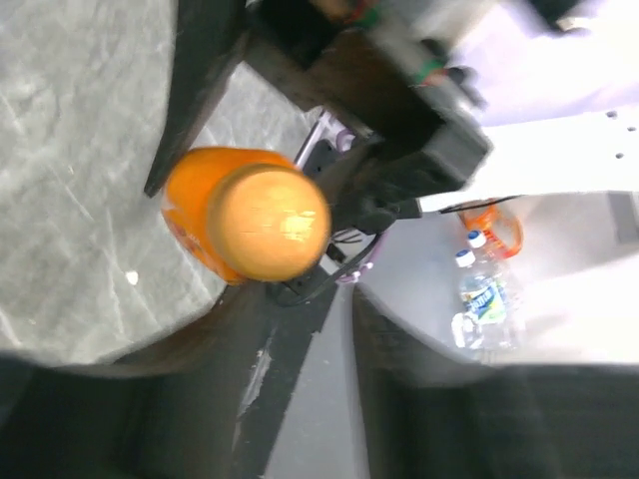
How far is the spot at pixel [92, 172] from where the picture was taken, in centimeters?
roughly 29.0 cm

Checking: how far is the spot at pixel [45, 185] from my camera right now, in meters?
roughly 0.266 m

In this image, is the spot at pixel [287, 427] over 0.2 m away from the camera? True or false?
true

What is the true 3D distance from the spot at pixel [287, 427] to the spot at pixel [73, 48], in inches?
roughly 14.6 in

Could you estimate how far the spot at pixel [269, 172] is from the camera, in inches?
roughly 5.0 in

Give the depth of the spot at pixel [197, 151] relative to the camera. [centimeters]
roughly 16.9 cm

